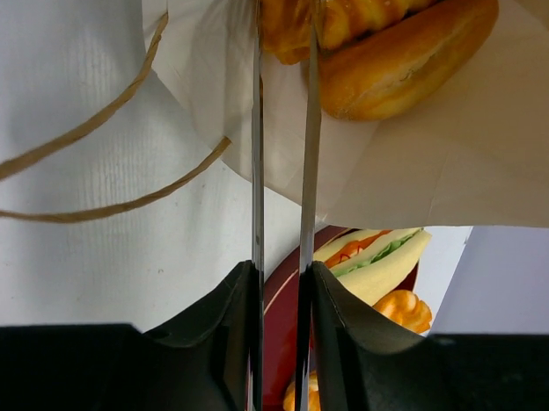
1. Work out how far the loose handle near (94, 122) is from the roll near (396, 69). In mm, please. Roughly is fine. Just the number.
193
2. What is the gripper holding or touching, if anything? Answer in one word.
Bread
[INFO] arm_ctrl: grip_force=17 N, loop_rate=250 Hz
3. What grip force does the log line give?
17 N
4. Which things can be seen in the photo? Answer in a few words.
Bread, sandwich, red plate, paper bag, gripper
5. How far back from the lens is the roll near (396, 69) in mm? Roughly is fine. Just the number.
229
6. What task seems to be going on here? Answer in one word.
Bagging
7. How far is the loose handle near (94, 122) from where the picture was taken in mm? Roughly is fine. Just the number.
205
